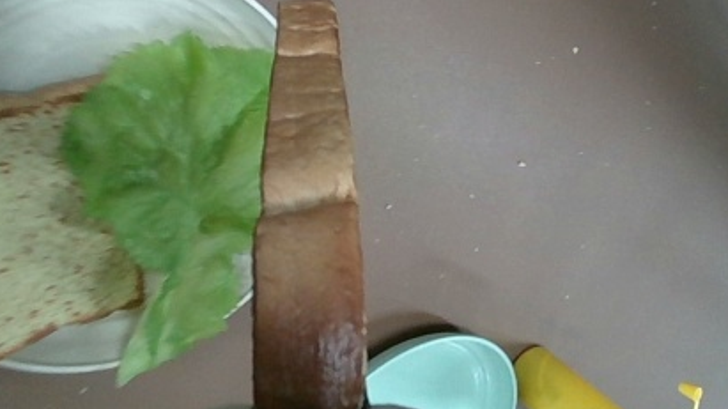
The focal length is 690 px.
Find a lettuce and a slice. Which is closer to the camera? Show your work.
Lettuce: pixel (172, 183), depth: about 27.3 cm
Slice: pixel (309, 254), depth: about 12.0 cm
Compare the depths: 12.0 < 27.3
Closer to the camera: slice
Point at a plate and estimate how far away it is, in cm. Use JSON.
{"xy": [54, 13], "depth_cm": 28.1}
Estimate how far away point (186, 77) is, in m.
0.28
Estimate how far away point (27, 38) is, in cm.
28.1
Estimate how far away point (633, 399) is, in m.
0.71
